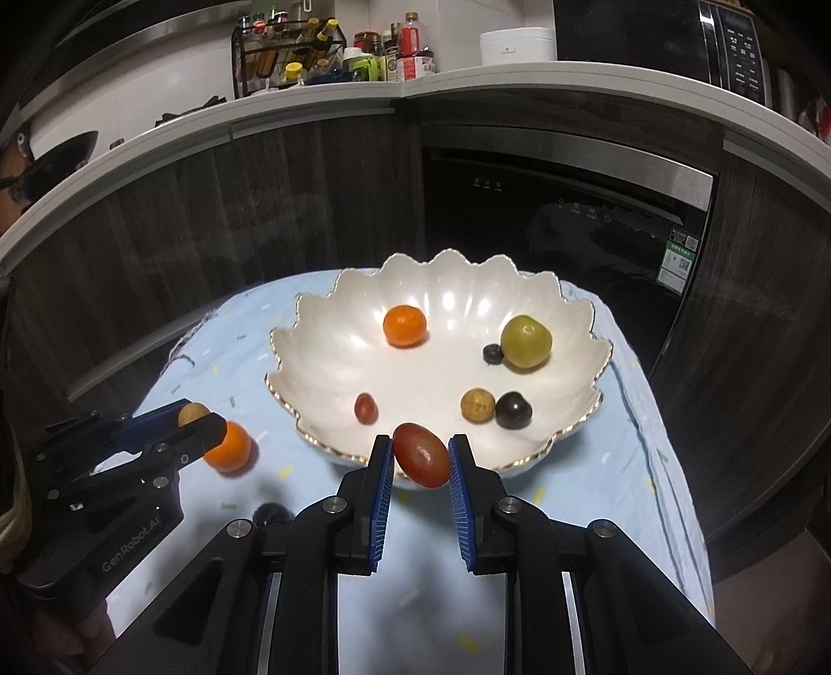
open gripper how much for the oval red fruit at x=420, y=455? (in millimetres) 17
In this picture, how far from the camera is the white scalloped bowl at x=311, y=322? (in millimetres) 306
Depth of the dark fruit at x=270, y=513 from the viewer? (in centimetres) 18.3
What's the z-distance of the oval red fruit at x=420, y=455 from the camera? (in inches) 4.2
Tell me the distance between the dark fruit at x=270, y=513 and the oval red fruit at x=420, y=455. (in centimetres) 14.5
